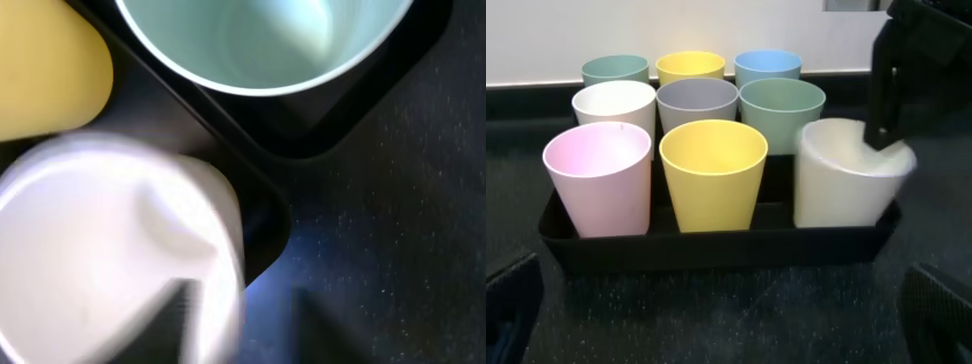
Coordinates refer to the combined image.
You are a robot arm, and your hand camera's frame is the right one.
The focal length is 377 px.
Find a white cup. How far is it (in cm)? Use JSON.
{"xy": [846, 181], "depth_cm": 24.2}
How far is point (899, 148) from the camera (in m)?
0.256
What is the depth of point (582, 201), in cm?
24.9
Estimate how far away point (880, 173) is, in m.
0.255
